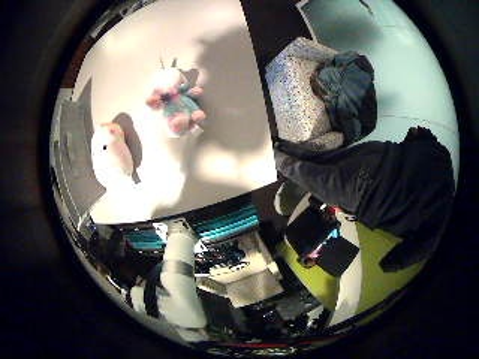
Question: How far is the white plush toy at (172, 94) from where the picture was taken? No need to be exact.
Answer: ~162 mm

